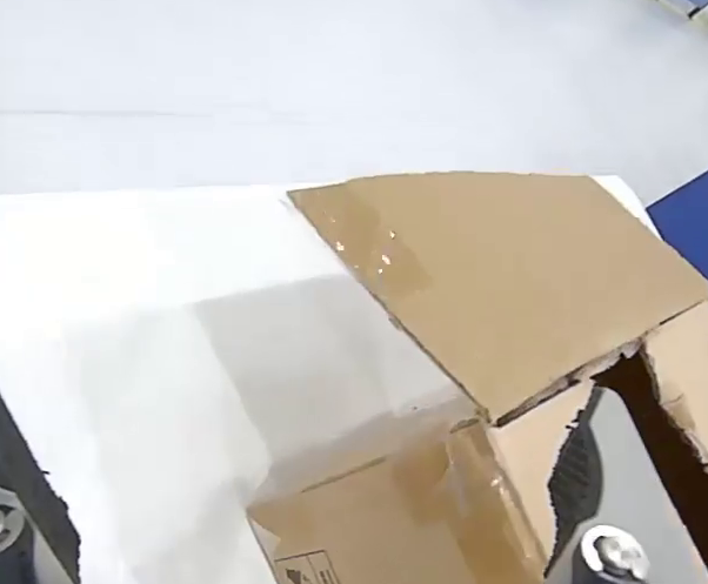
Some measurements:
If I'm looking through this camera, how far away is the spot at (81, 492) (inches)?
It's roughly 9.4 in from the lens.

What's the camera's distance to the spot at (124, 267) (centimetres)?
Looks like 31.1 cm.

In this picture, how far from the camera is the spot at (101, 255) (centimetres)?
Looks like 30.6 cm.

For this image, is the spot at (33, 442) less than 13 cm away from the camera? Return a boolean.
false

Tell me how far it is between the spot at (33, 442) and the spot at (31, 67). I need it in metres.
Best guess: 1.190 m.

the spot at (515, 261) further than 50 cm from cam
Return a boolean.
false

